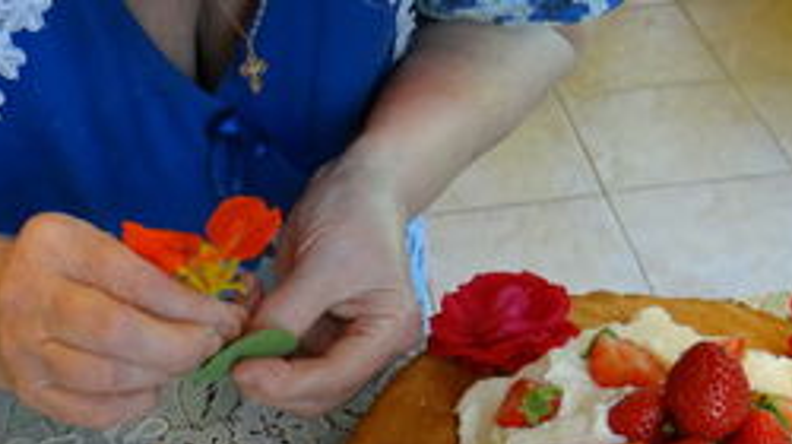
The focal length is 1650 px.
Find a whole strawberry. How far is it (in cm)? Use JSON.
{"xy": [708, 391], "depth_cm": 67.2}
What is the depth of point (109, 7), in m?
0.680
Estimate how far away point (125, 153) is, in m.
0.737
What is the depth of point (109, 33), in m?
0.685
